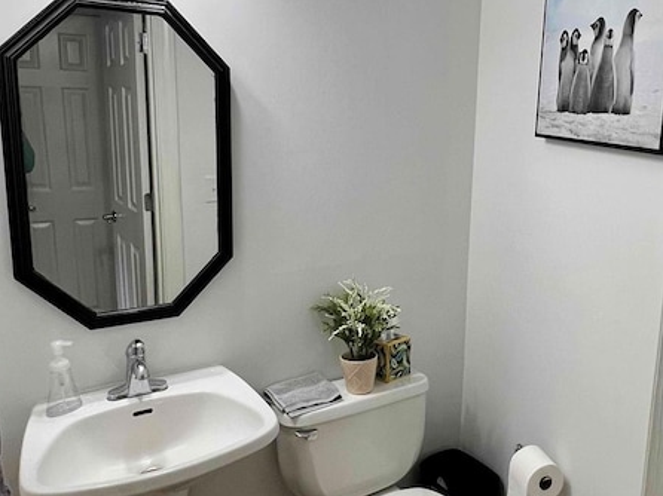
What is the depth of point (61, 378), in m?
1.547
